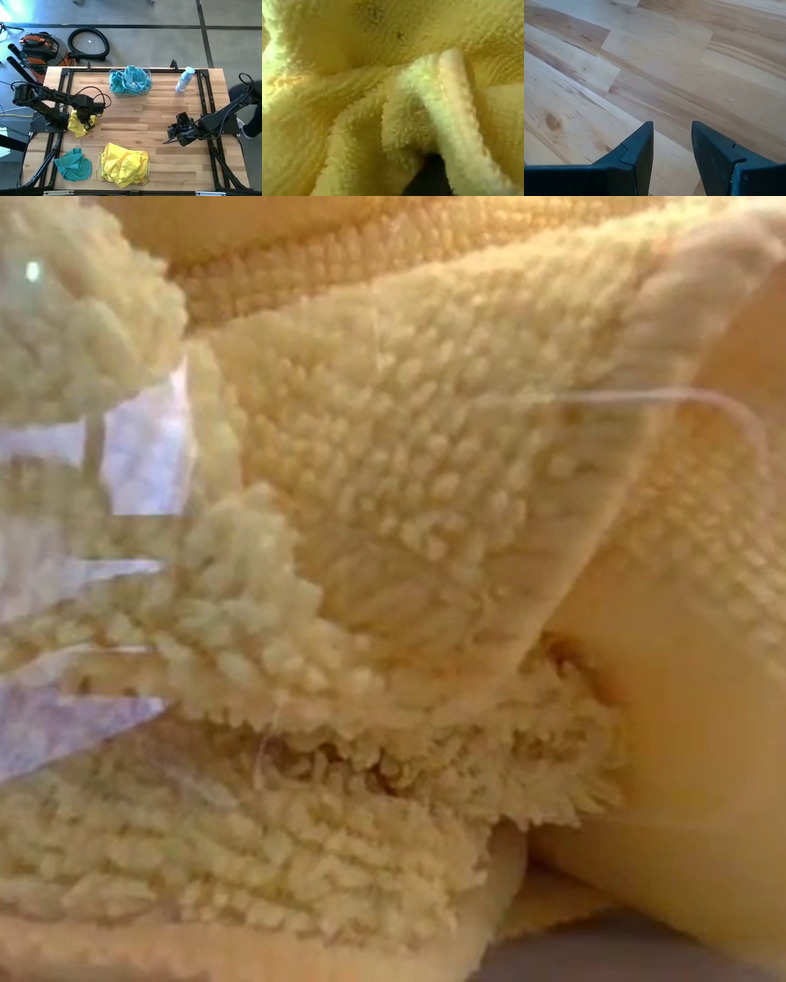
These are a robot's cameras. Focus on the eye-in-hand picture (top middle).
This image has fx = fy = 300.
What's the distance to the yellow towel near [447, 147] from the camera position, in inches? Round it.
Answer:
3
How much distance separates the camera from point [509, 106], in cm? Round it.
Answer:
7
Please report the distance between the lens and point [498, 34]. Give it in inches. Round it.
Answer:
3
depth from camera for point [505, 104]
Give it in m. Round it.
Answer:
0.07
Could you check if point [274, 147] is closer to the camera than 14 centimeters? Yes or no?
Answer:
yes
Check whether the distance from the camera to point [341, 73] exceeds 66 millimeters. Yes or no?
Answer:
yes
